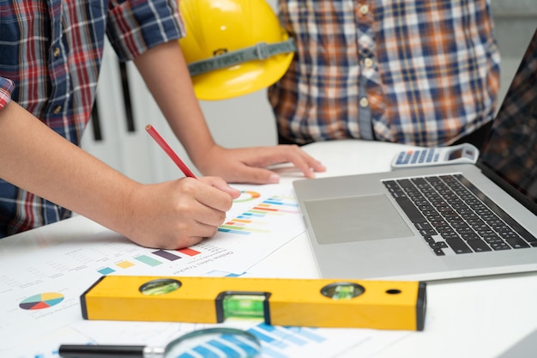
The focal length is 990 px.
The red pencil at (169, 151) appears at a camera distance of 107.0 cm.
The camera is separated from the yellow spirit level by 86.5 cm.
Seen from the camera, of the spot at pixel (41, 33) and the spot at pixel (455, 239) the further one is the spot at pixel (41, 33).
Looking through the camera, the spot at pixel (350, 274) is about 92.5 cm away.
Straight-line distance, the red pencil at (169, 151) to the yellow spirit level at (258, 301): 26.5 cm.
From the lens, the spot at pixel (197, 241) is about 105.7 cm away.
